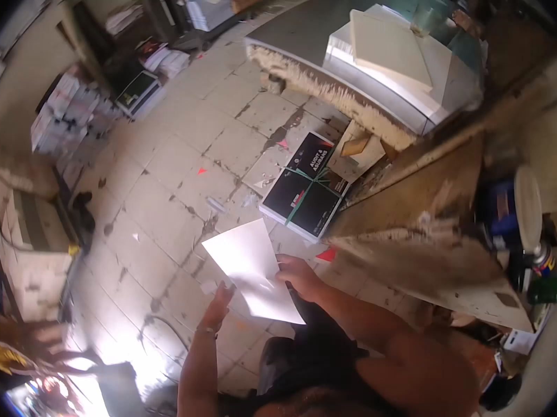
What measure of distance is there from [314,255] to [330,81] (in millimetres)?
863

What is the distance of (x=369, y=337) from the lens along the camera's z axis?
0.362 m

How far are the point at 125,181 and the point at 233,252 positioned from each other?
1041 mm

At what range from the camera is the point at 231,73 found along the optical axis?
116.9 cm

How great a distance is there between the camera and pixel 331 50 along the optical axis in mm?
340

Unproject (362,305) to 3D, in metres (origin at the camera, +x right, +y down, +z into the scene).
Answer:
(0.176, 0.204, 0.396)

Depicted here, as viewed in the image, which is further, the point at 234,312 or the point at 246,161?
the point at 246,161

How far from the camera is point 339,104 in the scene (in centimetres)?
40.8

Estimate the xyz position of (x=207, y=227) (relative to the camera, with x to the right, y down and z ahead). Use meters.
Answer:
(-0.375, 0.102, 1.091)

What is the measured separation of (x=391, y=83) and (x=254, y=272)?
52.5cm

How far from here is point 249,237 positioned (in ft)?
1.649

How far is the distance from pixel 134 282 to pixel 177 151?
0.816 meters

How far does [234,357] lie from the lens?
921 millimetres

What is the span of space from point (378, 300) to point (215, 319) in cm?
89.4

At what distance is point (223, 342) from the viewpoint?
0.932 metres

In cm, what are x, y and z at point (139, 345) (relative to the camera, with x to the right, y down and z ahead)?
(-85.0, 83.7, 91.2)

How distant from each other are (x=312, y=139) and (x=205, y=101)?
709 mm

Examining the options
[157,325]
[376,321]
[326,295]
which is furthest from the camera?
[157,325]

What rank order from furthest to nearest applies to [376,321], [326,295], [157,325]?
[157,325] → [326,295] → [376,321]

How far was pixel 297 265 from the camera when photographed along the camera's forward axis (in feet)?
1.627

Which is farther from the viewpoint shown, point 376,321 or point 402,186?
point 402,186

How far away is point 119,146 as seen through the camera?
1.079m
